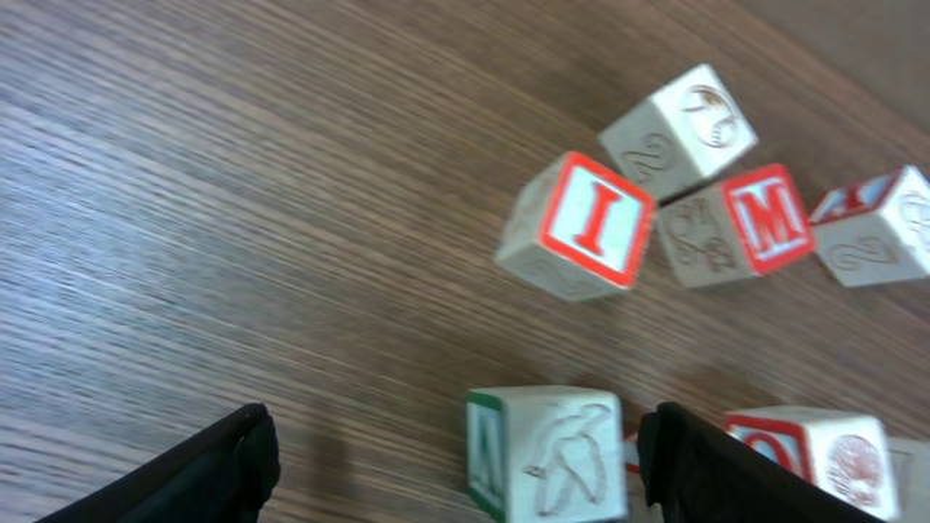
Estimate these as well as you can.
Q1. Suppose the arm on whichever side of the frame is closer handles the white cube at (x=829, y=443). Is that the right-side arm?
A1. yes

Q2. Rotate this image 180 degrees: would the red-faced cube at (x=734, y=227) then appear higher than the white cube at (x=829, y=443)?
A2. no

Q3. If the J-marked cube at (x=579, y=224) tows the white cube at (x=829, y=443) behind it, which way is the pair heading in the image, right or left?
A3. left

Q4. If something struck the red-faced cube at (x=734, y=227) on its right as seen in the photo, would the red-faced cube at (x=734, y=227) move toward the edge or the middle of the frame?
A4. the middle

Q5. Is this statement true or false: the J-marked cube at (x=579, y=224) is not to the left of the red-faced cube at (x=734, y=227)?
A5. false

Q6. A scan reads the image's pixels row by row starting from the bottom. Which does it reach first, the white cube at (x=829, y=443) or the J-marked cube at (x=579, y=224)?
A6. the white cube

